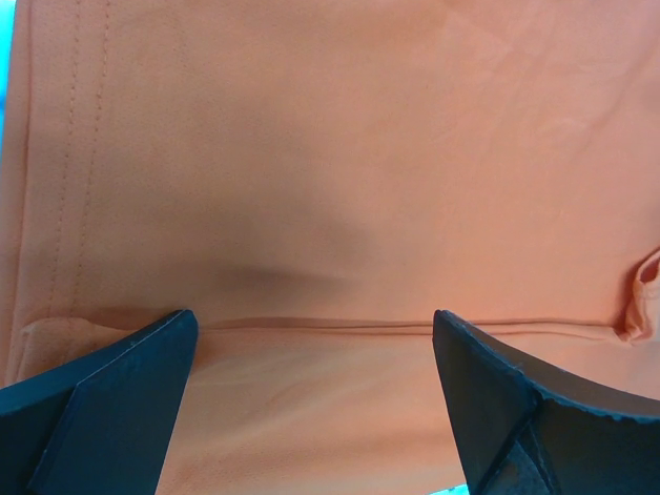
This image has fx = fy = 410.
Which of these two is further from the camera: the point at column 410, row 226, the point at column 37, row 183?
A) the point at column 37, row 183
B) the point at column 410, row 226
B

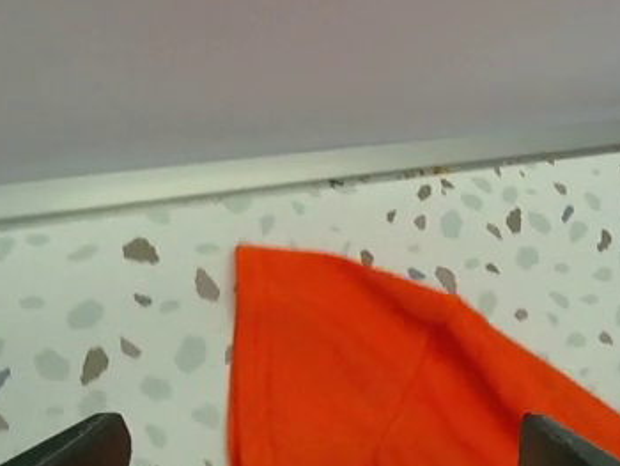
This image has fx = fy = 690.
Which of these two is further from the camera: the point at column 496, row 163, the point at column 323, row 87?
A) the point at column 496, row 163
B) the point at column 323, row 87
A

